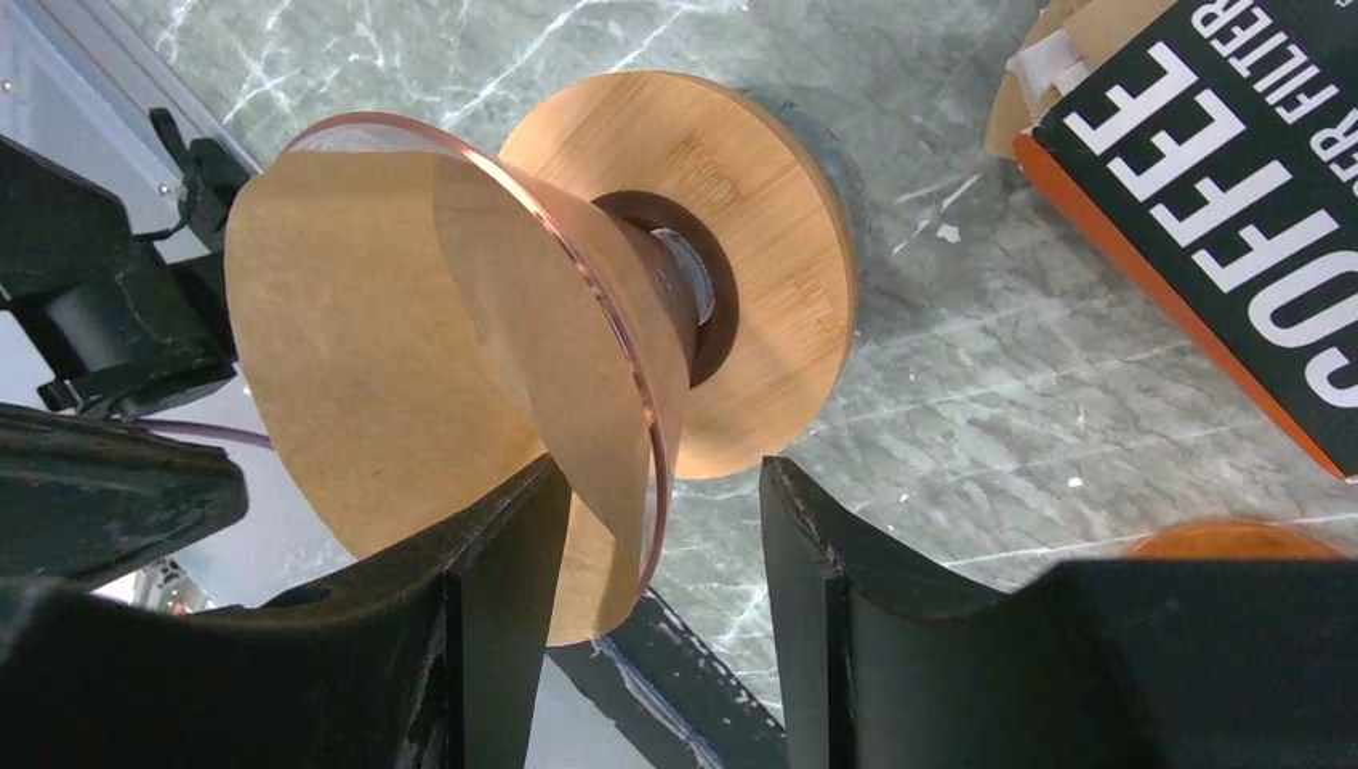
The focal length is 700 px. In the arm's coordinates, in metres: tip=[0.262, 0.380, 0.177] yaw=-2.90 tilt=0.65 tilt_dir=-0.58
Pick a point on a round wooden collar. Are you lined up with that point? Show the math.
Round wooden collar: pixel (652, 143)
Going straight down, the gripper lands at: (664, 468)
Error right in the picture ≈ -0.032 m
Error up in the picture ≈ 0.061 m
Picture right, in the arm's axes = (cos(yaw), sin(yaw)) = (cos(-2.90), sin(-2.90)) = (-0.971, -0.239)
Picture up, in the arm's axes = (-sin(yaw), cos(yaw)) = (0.239, -0.971)
Move = error right × picture right + error up × picture up = -0.032 × (-0.971, -0.239) + 0.061 × (0.239, -0.971) = (0.046, -0.052) m
Goal = tip + move = (0.262, 0.380) + (0.046, -0.052) = (0.308, 0.328) m
Distance to move = √(0.046² + (-0.052)²) = 0.069 m
Lined up (within 0.02 m)? 0.069 ≥ 0.02, so no
